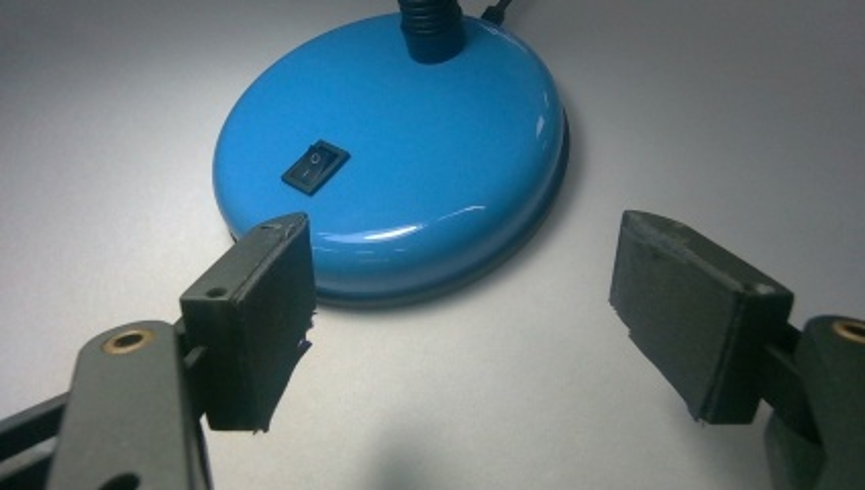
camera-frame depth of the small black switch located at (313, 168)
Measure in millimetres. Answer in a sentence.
From the viewpoint of this photo, the small black switch located at (313, 168) is 155 millimetres away.

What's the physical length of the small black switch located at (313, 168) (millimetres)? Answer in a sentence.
Taking its longest dimension, the small black switch located at (313, 168) measures about 20 millimetres.

